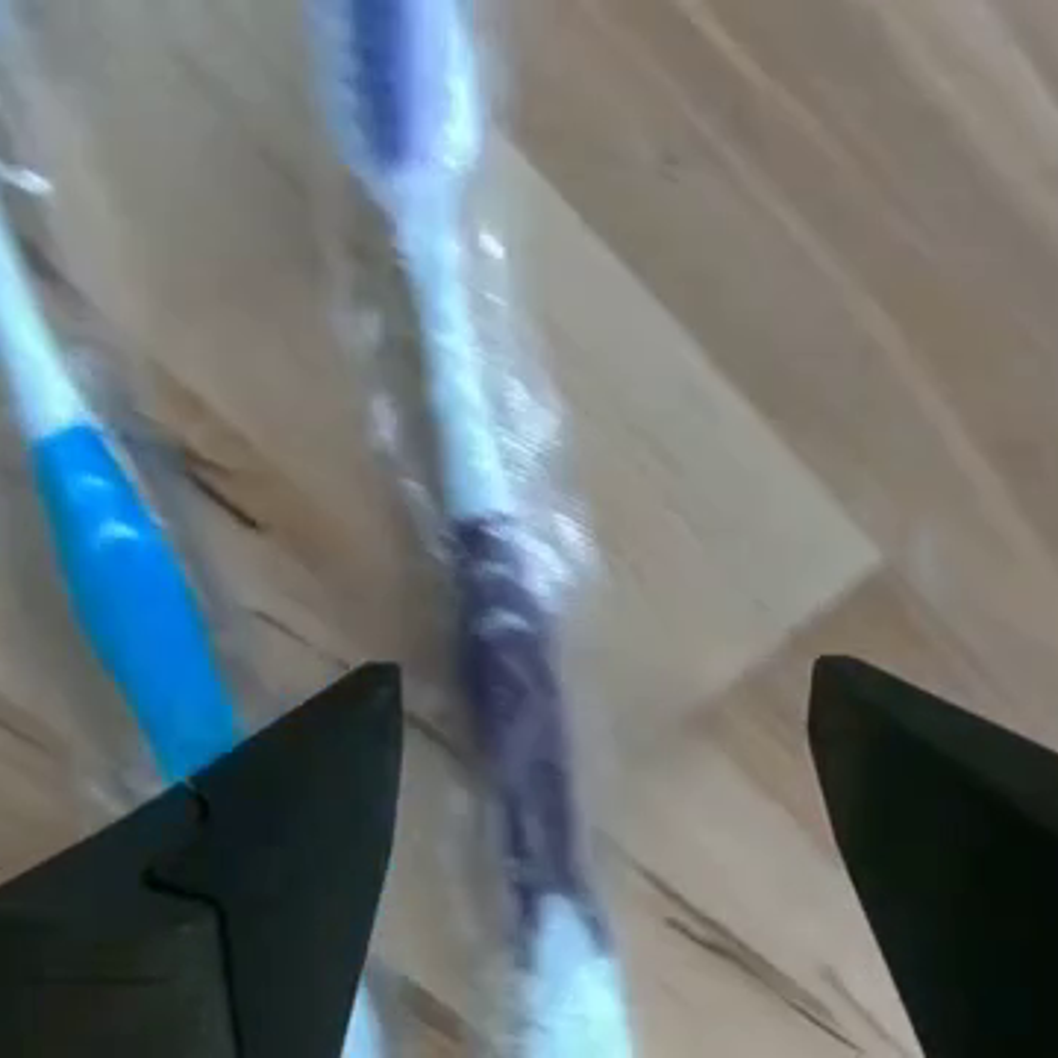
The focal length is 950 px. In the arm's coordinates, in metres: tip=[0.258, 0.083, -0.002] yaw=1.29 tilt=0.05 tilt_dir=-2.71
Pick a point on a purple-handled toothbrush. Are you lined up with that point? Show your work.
Purple-handled toothbrush: at (492, 601)
Going straight down, the gripper lands at: (622, 675)
Error right in the image ~ -0.015 m
Error up in the image ~ 0.009 m
Image right, in the arm's axes = (cos(yaw), sin(yaw)) = (cos(1.29), sin(1.29)) = (0.277, 0.961)
Image up, in the arm's axes = (-sin(yaw), cos(yaw)) = (-0.961, 0.277)
Move = error right * image right + error up * image up = -0.015 * (0.277, 0.961) + 0.009 * (-0.961, 0.277) = (-0.013, -0.012) m
Goal = tip + move = (0.258, 0.083) + (-0.013, -0.012) = (0.245, 0.071) m
Length of the move = sqrt((-0.013)**2 + (-0.012)**2) = 0.018 m
Lined up (within 0.02 m)? 0.018 < 0.02, so yes
